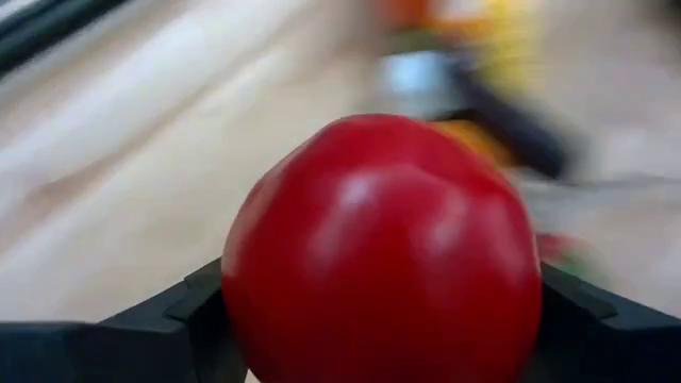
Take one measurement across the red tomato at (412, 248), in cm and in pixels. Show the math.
Actual size ~ 6.5 cm
Opposite edges: (225, 248), (537, 248)
Apparent size = 537 - 225 = 312 px
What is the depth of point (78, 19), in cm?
25.0
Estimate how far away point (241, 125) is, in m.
0.27
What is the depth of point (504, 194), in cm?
6.8
